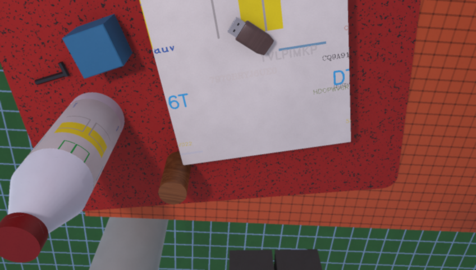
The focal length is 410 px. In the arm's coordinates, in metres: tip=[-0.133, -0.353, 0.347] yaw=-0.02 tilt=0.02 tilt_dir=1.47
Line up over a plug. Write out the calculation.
Plug: pixel (251, 36)
Spot straight below the gripper: (245, 29)
Offset right in the picture: about 0.004 m
Offset up in the picture: about -0.005 m
Picture right, in the arm's axes = (cos(yaw), sin(yaw)) = (cos(-0.02), sin(-0.02)) = (1.000, -0.020)
Picture up, in the arm's axes = (-sin(yaw), cos(yaw)) = (0.020, 1.000)
Move = offset right * picture right + offset up * picture up = 0.004 * (1.000, -0.020) + (-0.005) * (0.020, 1.000) = (0.004, -0.005) m
New position = tip + move = (-0.133, -0.353) + (0.004, -0.005) = (-0.129, -0.358) m
Distance to move = sqrt(0.004^2 + (-0.005)^2) = 0.006 m
Lined up to begin with (within 0.02 m)? 0.006 < 0.02, so yes
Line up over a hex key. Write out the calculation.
Hex key: pixel (54, 76)
Spot straight below the gripper: (245, 29)
Offset right in the picture: about -0.176 m
Offset up in the picture: about -0.049 m
Picture right, in the arm's axes = (cos(yaw), sin(yaw)) = (cos(-0.02), sin(-0.02)) = (1.000, -0.020)
Picture up, in the arm's axes = (-sin(yaw), cos(yaw)) = (0.020, 1.000)
Move = offset right * picture right + offset up * picture up = -0.176 * (1.000, -0.020) + (-0.049) * (0.020, 1.000) = (-0.177, -0.045) m
New position = tip + move = (-0.133, -0.353) + (-0.177, -0.045) = (-0.310, -0.398) m
Distance to move = sqrt((-0.177)^2 + (-0.045)^2) = 0.183 m
Lined up to begin with (within 0.02 m)? 0.183 >= 0.02, so no
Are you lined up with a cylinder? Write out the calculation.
Cylinder: pixel (174, 180)
Spot straight below the gripper: (245, 29)
Offset right in the picture: about -0.066 m
Offset up in the picture: about -0.135 m
Picture right, in the arm's axes = (cos(yaw), sin(yaw)) = (cos(-0.02), sin(-0.02)) = (1.000, -0.020)
Picture up, in the arm's axes = (-sin(yaw), cos(yaw)) = (0.020, 1.000)
Move = offset right * picture right + offset up * picture up = -0.066 * (1.000, -0.020) + (-0.135) * (0.020, 1.000) = (-0.069, -0.134) m
New position = tip + move = (-0.133, -0.353) + (-0.069, -0.134) = (-0.202, -0.487) m
Distance to move = sqrt((-0.069)^2 + (-0.134)^2) = 0.151 m
Lined up (within 0.02 m)? 0.151 >= 0.02, so no
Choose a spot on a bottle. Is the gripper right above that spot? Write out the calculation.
Bottle: pixel (59, 174)
Spot straight below the gripper: (245, 29)
Offset right in the picture: about -0.132 m
Offset up in the picture: about -0.075 m
Picture right, in the arm's axes = (cos(yaw), sin(yaw)) = (cos(-0.02), sin(-0.02)) = (1.000, -0.020)
Picture up, in the arm's axes = (-sin(yaw), cos(yaw)) = (0.020, 1.000)
Move = offset right * picture right + offset up * picture up = -0.132 * (1.000, -0.020) + (-0.075) * (0.020, 1.000) = (-0.134, -0.072) m
New position = tip + move = (-0.133, -0.353) + (-0.134, -0.072) = (-0.267, -0.425) m
Distance to move = sqrt((-0.134)^2 + (-0.072)^2) = 0.152 m
Lined up (within 0.02 m)? 0.152 >= 0.02, so no
